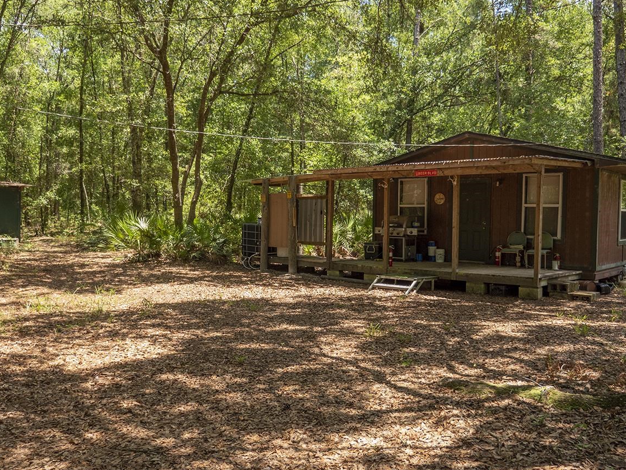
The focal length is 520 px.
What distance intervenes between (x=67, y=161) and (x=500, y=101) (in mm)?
19763

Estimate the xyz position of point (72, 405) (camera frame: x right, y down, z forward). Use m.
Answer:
(-1.86, 1.32, 3.97)

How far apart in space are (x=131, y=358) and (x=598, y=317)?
646 cm

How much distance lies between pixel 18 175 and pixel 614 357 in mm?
26067

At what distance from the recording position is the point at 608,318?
7.58 metres

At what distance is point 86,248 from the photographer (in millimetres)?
16526

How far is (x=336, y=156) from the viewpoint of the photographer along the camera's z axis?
17740mm

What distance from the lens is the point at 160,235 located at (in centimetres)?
1335

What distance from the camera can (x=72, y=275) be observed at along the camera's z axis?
10.9 m

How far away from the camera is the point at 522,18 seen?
9238mm

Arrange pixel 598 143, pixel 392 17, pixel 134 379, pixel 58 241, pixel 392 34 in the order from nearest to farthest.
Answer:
pixel 134 379, pixel 392 17, pixel 598 143, pixel 58 241, pixel 392 34

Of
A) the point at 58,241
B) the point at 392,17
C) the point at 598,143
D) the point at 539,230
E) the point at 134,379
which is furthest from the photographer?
the point at 58,241

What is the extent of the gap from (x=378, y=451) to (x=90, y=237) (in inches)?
650

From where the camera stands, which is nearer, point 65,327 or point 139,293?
point 65,327

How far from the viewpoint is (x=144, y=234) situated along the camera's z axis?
43.3 feet

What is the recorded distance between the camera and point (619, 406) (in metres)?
3.85

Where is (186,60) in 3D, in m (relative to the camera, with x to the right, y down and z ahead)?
(-3.89, -5.38, 15.88)

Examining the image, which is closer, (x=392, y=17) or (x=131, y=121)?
(x=392, y=17)

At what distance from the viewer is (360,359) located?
17.4ft

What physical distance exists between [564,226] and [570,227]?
0.12 meters

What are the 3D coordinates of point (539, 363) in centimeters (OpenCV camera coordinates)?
(225, 128, 520)

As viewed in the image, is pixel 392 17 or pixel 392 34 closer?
pixel 392 17

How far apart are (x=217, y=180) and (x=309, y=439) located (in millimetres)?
19344
